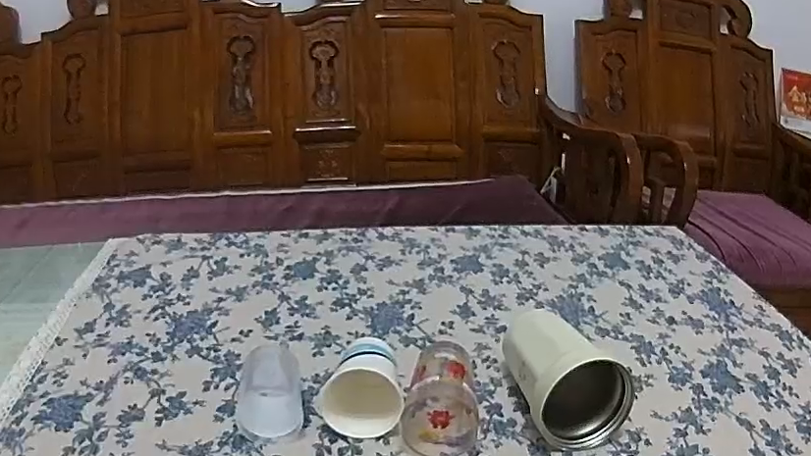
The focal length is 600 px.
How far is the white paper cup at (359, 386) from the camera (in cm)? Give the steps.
True size ≈ 6.6 cm
Opposite edges: (334, 372), (400, 411)
Apparent size = √((400 − 334)² + (411 − 372)²) = 77 px
Depth = focal length × true size / apparent size = 600 × 6.6 / 77 = 51.4 cm
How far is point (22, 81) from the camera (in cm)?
149.1
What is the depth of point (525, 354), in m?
0.53
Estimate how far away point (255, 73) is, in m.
1.51
